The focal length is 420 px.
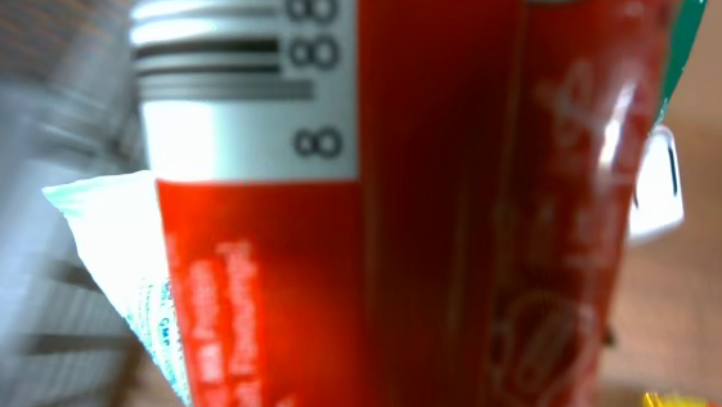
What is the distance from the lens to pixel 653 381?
0.476m

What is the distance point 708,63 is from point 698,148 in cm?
14.2

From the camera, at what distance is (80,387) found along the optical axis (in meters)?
0.350

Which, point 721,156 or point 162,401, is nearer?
point 162,401

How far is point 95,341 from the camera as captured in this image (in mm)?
357

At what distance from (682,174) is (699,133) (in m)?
0.089

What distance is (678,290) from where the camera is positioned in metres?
0.523

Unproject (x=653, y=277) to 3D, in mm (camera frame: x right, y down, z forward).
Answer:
(380, 96, 523)

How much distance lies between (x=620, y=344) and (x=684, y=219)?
21.6 centimetres

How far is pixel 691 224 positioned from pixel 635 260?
120mm

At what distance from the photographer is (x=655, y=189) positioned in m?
0.482

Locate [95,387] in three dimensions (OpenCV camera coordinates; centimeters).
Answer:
(-23.2, 16.0, 36.7)

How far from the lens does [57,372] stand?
1.072ft

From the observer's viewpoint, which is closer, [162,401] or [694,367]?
[162,401]

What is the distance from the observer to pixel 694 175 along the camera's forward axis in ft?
1.937

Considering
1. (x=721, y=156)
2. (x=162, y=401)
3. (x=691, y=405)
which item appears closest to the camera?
(x=162, y=401)

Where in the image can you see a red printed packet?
(453, 238)

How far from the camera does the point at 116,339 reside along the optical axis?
37.9 cm
